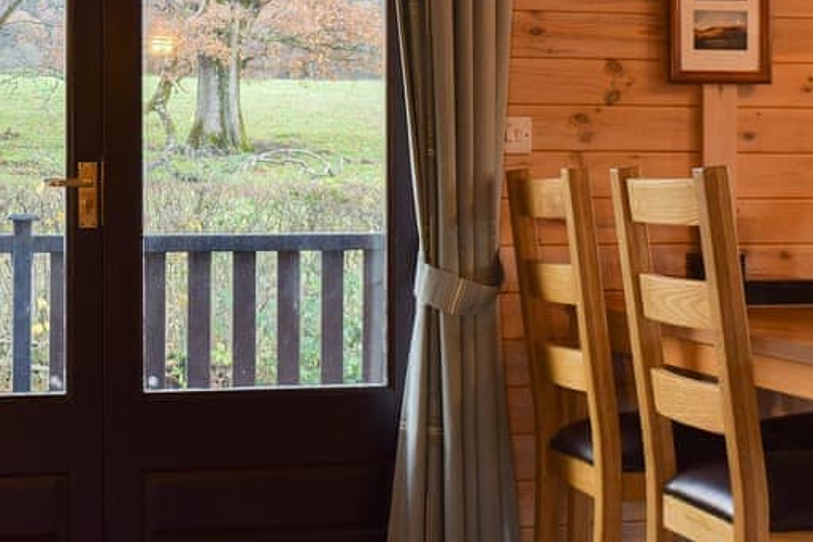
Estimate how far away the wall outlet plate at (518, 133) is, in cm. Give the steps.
Endpoints: (518, 116), (518, 154)
Physical size ~ 9.9 cm
Apparent size = 154 - 116 = 38 px
Focal length ~ 1290 px
Depth = focal length * physical size / apparent size = 1290 * 9.9 / 38 = 336.1 cm
